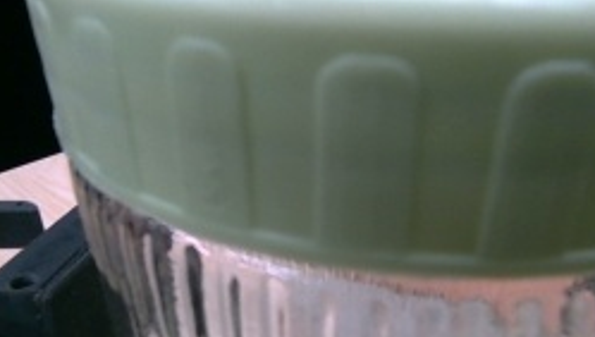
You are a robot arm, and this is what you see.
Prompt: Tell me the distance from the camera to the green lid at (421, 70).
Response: about 37 mm

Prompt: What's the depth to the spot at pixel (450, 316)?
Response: about 48 mm

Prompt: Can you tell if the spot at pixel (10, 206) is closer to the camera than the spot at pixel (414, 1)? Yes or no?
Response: no

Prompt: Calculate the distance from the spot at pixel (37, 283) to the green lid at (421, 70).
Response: about 56 mm

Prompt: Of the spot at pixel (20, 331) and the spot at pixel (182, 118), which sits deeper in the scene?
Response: the spot at pixel (20, 331)

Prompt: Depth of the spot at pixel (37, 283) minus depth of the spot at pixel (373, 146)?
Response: about 27 mm

